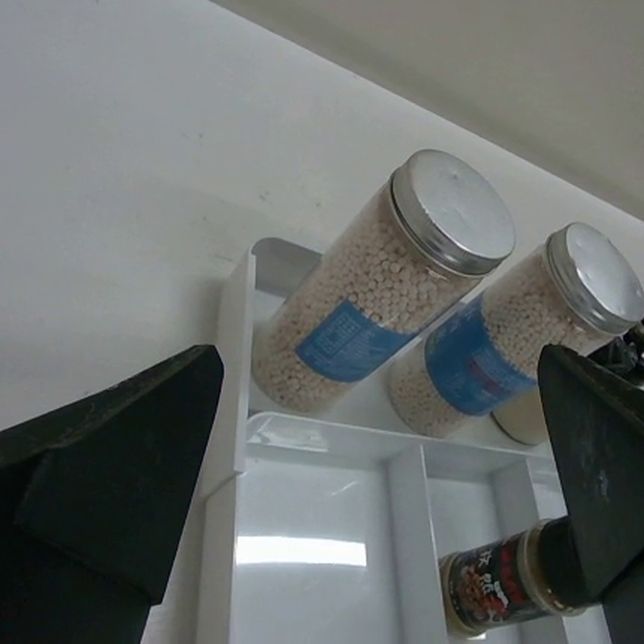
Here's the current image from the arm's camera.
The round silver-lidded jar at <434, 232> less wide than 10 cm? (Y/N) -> Y.
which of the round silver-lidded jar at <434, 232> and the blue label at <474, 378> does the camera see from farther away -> Probably the blue label.
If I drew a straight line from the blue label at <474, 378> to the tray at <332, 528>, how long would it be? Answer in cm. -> About 10.6 cm, straight-line.
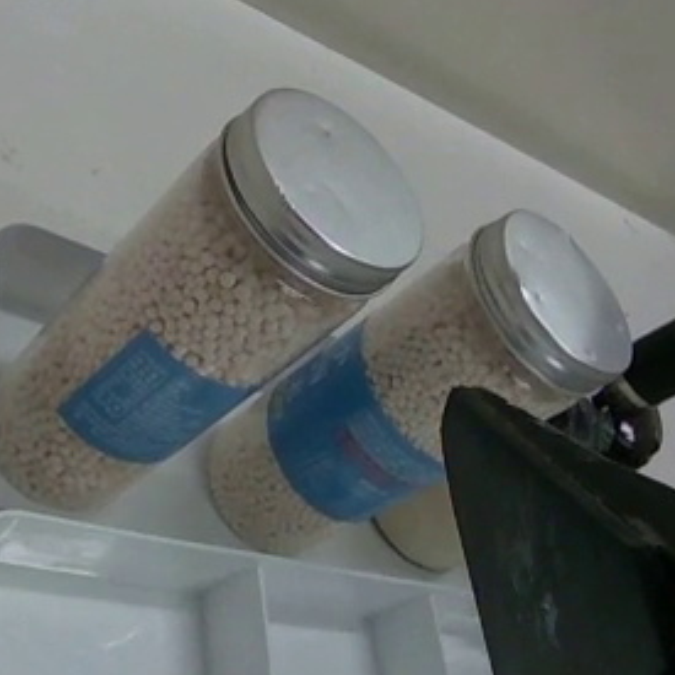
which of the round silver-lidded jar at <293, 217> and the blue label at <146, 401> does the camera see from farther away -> Probably the blue label.
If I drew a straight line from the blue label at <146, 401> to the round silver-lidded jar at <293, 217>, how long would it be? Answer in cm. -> About 7.6 cm, straight-line.
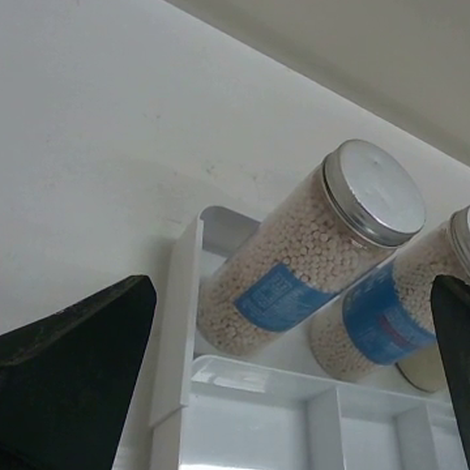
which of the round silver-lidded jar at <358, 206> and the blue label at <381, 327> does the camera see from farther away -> Probably the blue label.
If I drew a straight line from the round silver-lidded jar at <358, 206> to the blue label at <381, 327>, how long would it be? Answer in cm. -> About 11.8 cm, straight-line.
